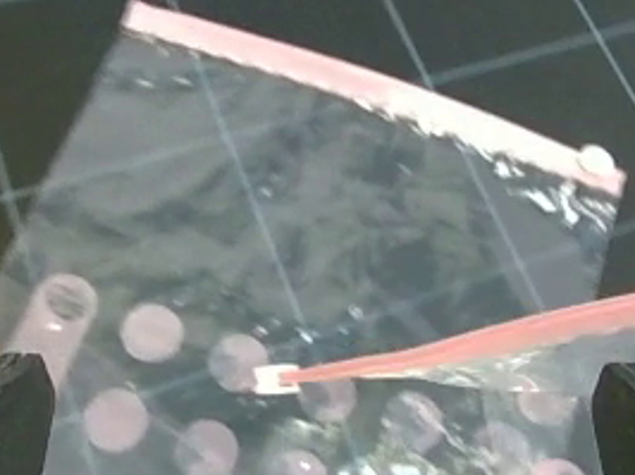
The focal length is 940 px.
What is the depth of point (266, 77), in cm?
46.5
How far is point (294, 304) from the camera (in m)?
0.420
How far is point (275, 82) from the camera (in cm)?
46.5
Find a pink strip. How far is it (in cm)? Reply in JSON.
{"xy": [380, 94], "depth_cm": 46.8}
